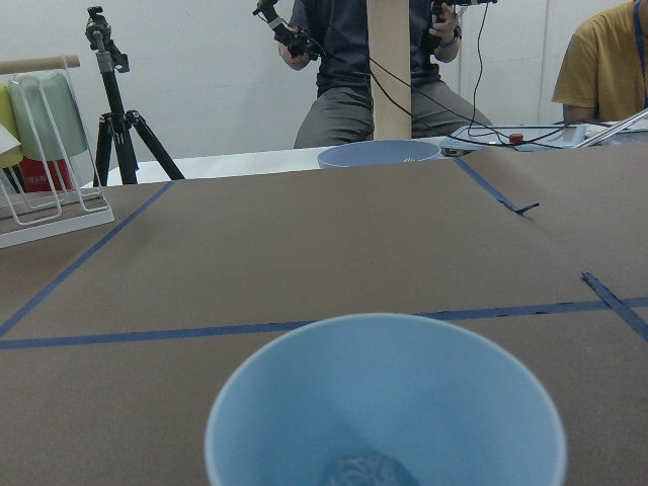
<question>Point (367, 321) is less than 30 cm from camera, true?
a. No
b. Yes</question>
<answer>b</answer>
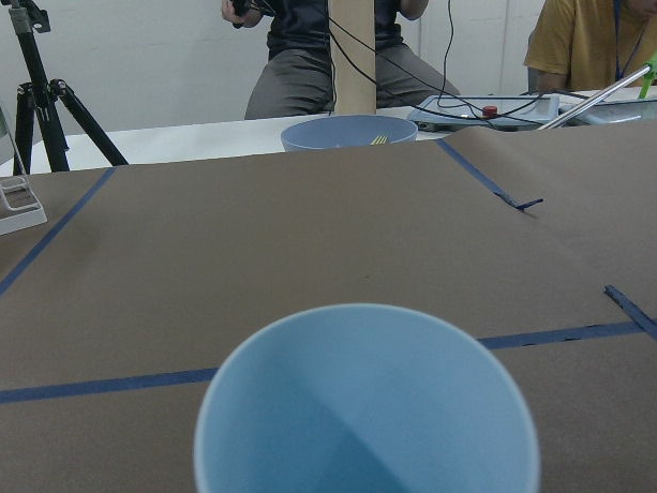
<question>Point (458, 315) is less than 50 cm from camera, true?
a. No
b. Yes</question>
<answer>b</answer>
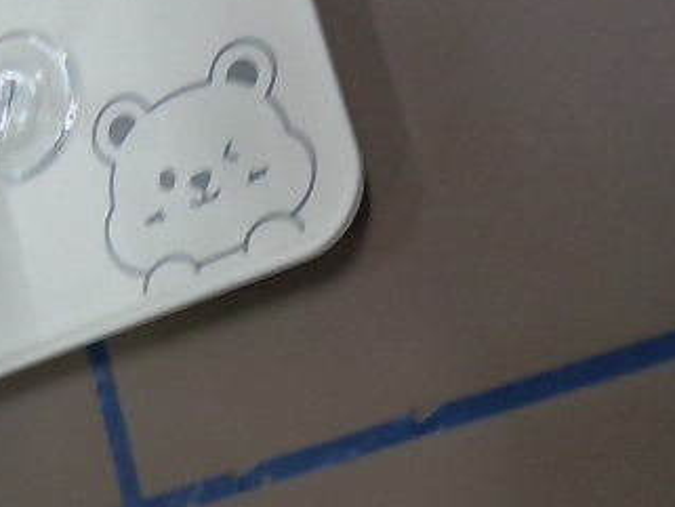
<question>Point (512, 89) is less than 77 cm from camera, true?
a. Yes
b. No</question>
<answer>a</answer>
